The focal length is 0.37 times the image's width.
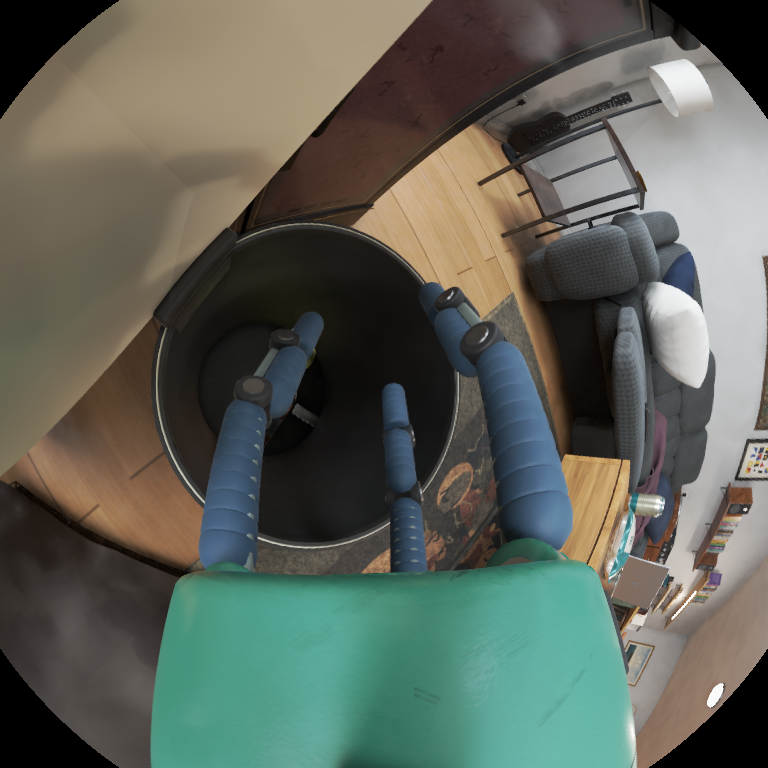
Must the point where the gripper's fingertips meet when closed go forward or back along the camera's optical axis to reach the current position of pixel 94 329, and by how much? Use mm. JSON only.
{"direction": "back", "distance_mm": 102}

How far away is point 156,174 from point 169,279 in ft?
0.250

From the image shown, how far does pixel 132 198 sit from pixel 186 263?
3.18 inches

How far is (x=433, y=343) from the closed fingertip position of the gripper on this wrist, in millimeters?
119

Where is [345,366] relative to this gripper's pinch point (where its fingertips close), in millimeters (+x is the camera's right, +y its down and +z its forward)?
(-57, -6, 271)

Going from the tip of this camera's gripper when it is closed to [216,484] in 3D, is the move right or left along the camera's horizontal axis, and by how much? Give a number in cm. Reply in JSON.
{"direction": "left", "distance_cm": 4.2}

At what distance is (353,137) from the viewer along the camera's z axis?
9.60 inches

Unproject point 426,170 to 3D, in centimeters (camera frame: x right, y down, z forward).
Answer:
(14.3, -72.0, 75.1)

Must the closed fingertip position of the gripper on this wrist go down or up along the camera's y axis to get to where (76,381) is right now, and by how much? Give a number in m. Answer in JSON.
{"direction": "down", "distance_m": 0.021}

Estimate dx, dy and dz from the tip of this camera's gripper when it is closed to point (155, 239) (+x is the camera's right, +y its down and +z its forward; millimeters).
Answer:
(-85, -34, -93)

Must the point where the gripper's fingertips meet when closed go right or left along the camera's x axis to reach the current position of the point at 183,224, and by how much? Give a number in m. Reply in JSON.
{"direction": "left", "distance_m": 0.083}

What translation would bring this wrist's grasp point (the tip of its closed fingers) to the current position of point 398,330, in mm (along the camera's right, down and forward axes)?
(19, -37, 137)

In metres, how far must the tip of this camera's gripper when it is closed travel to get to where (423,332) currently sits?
0.121

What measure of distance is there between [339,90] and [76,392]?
0.630 ft

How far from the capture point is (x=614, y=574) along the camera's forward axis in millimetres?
352

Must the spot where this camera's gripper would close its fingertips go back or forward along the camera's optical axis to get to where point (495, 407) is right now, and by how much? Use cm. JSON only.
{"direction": "back", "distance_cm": 10.0}

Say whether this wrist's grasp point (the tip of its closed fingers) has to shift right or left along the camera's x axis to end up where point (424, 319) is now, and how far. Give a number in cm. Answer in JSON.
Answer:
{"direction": "right", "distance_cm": 4.2}

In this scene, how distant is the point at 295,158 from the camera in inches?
9.43

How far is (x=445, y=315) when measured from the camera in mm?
112

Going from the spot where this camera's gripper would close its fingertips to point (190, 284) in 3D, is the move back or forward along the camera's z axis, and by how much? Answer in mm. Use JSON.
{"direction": "back", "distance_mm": 42}
